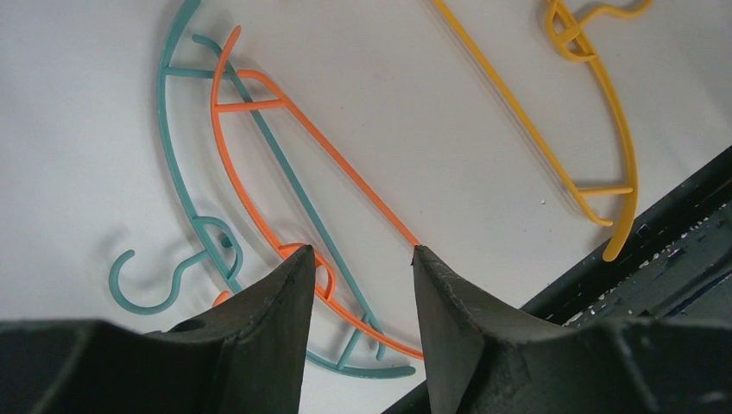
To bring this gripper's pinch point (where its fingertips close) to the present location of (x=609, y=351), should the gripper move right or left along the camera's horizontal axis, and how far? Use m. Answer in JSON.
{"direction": "right", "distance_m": 0.023}

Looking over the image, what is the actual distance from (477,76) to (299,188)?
19.2cm

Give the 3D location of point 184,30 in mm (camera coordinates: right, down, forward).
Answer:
(-161, -156, 322)

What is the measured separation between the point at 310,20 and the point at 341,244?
203 millimetres

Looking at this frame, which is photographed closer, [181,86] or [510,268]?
[181,86]

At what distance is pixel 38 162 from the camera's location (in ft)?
1.07

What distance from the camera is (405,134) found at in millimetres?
340

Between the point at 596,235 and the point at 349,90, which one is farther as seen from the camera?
the point at 596,235

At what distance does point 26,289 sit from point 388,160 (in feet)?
1.14

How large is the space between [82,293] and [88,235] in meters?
0.05

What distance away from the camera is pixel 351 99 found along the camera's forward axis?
1.098ft

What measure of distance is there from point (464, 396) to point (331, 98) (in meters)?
0.30

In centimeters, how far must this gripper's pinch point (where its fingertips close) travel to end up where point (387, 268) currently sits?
20.5

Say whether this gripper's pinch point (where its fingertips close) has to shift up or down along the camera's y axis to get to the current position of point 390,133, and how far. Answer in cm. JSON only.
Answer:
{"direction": "up", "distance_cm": 8.7}

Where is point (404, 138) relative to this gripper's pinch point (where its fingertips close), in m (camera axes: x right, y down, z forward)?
(0.035, -0.082, 0.191)

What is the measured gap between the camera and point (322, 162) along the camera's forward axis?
33.8cm

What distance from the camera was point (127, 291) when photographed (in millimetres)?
337

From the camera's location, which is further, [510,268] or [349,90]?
[510,268]

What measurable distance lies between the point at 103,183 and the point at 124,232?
48 mm

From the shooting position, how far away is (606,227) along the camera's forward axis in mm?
359

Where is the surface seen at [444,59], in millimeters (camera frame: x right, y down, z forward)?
(69, -135, 336)

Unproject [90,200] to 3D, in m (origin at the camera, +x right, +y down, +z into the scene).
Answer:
(-0.249, -0.007, 0.330)

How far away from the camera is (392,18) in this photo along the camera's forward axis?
33.0 cm

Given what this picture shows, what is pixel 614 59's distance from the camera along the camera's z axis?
34.4 cm

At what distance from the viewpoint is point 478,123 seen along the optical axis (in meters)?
0.34
